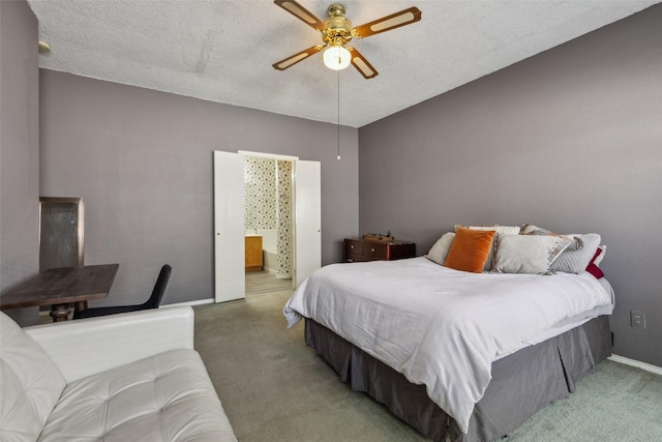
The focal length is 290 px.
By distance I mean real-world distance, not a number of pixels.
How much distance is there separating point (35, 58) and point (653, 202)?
4971mm

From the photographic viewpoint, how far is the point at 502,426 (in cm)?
149

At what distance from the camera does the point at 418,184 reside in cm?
423

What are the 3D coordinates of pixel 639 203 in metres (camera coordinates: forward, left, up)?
(2.32, -2.44, 0.14)

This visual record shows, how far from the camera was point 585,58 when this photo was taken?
8.55 ft

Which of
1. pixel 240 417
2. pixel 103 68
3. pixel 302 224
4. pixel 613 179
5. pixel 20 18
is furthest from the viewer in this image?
pixel 302 224

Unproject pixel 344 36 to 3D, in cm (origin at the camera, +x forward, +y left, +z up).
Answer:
(228, -11, 143)

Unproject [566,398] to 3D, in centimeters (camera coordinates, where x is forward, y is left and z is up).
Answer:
(190, -152, -114)

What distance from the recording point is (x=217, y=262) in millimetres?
4059

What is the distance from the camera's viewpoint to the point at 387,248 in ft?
13.5

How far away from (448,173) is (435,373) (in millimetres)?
2988

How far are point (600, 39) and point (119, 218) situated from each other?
5200mm

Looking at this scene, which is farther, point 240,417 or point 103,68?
point 103,68

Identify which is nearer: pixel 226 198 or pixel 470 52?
pixel 470 52

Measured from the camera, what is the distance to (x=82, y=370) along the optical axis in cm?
142

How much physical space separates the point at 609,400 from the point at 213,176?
14.6 ft

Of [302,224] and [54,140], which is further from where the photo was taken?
[302,224]

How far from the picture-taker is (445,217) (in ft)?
12.7

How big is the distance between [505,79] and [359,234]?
317cm

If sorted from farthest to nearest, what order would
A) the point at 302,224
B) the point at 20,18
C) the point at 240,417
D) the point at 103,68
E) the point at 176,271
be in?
the point at 302,224
the point at 176,271
the point at 103,68
the point at 20,18
the point at 240,417

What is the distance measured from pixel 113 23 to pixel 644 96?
170 inches

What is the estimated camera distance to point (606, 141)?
2482mm

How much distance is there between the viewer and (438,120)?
12.9 feet
